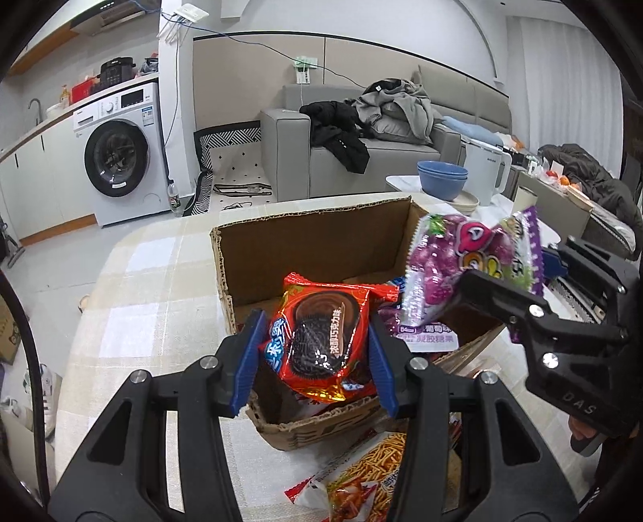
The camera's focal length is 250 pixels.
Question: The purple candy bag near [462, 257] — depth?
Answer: 0.150 meters.

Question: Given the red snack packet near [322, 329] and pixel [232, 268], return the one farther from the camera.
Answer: Pixel [232, 268].

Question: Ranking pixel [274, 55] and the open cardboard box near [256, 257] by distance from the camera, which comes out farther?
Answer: Pixel [274, 55].

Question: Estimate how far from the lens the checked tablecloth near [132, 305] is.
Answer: 0.276 meters.

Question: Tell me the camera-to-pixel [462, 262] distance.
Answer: 0.149 meters.

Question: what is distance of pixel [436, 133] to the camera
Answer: 1.746 meters.

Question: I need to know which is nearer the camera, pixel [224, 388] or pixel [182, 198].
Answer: Pixel [224, 388].

